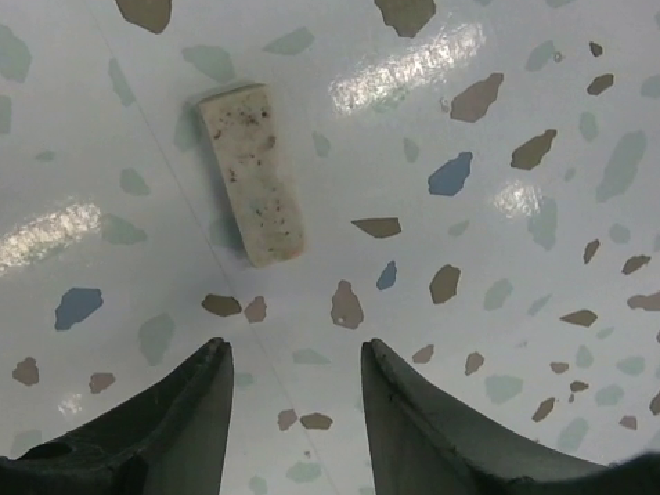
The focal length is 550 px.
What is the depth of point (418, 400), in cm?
9.9
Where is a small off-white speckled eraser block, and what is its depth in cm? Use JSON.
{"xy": [237, 118], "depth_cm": 15.6}
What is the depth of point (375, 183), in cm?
18.6
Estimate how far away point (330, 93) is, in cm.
17.0
